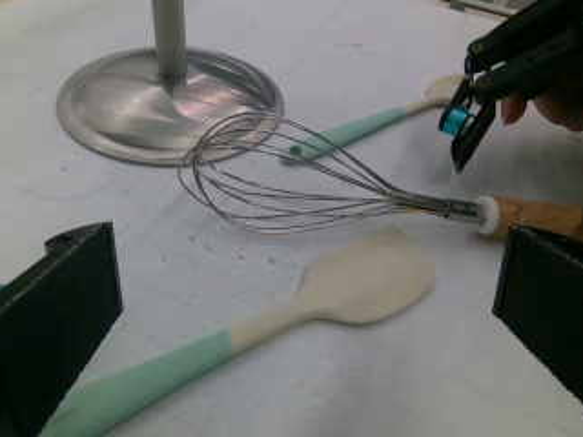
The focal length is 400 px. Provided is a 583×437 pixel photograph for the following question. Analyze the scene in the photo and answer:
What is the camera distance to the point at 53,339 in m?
0.067

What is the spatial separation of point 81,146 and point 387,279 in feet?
0.601

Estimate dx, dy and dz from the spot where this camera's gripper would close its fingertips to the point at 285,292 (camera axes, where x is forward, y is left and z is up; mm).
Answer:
(62, 6, -25)

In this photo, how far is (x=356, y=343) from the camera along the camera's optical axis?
6.46 inches

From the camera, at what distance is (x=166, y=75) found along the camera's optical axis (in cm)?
25.2

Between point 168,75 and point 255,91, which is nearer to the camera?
point 168,75

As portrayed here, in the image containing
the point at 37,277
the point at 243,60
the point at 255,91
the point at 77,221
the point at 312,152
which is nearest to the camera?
the point at 37,277

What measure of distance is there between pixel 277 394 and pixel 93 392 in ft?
0.213

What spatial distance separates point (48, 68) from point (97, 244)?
0.854ft

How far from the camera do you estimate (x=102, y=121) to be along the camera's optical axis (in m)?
0.234

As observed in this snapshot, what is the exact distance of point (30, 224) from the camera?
0.583ft

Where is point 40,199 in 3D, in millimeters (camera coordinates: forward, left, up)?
(190, 125, 10)

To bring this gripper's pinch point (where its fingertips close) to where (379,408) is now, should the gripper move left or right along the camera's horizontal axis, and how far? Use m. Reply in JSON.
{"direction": "right", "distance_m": 0.030}

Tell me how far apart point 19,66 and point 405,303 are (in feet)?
0.985

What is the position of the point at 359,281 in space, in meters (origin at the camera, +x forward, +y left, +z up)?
(0.186, -0.032, -0.029)

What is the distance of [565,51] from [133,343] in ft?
0.801

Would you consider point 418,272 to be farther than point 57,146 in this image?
No

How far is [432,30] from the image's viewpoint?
42.9cm

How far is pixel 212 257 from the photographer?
0.182 m

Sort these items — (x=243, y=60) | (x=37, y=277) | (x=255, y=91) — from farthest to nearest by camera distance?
(x=243, y=60) > (x=255, y=91) > (x=37, y=277)

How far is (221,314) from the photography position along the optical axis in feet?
0.535

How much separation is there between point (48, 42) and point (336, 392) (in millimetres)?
328

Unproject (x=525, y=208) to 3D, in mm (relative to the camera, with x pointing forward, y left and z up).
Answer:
(208, -119, 5)

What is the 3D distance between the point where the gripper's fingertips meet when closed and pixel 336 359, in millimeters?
67

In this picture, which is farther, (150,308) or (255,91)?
(255,91)

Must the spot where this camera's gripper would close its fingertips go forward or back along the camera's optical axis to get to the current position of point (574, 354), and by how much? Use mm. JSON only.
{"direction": "back", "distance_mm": 40}

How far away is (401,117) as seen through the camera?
29.0 cm
